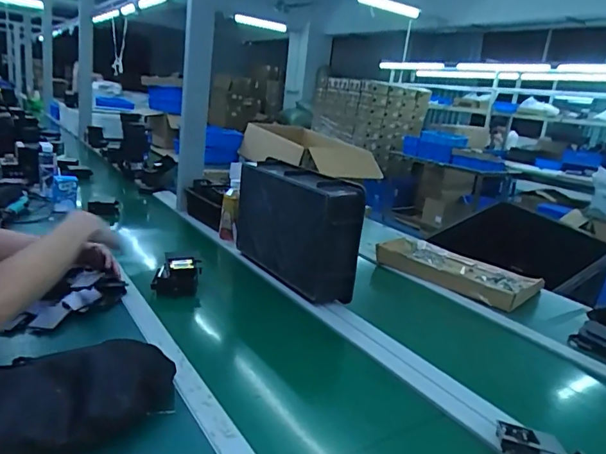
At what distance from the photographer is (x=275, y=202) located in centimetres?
115.7

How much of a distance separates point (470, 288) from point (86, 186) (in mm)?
1812

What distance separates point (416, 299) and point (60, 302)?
883 mm

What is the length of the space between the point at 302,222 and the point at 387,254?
15.43 inches

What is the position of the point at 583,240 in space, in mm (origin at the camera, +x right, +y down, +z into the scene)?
(1008, 47, 1655)

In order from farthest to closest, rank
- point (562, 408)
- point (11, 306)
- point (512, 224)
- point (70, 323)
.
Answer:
point (512, 224) → point (562, 408) → point (70, 323) → point (11, 306)

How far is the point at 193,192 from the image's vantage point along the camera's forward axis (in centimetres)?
163.1

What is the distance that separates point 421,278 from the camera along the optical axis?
1.291 metres

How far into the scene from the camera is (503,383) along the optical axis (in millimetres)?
1085

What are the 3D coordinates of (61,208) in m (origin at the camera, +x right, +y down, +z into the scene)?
(-0.857, -0.065, 1.631)

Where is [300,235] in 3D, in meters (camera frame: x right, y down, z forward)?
(-0.005, 0.019, 1.083)

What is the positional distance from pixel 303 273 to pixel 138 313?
1.238 feet

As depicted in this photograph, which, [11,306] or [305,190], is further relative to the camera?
[305,190]

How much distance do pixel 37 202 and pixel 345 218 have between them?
130.0 cm

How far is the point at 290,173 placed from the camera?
114.3 cm

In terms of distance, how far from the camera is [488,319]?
110.6cm

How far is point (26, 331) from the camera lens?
820mm

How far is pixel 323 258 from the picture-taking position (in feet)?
3.341

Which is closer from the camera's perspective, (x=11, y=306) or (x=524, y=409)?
(x=11, y=306)

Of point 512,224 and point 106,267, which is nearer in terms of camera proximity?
point 106,267

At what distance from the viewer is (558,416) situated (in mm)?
971

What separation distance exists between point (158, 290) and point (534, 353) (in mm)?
838

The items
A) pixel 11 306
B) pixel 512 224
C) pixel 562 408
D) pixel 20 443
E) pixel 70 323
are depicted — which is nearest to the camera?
pixel 20 443
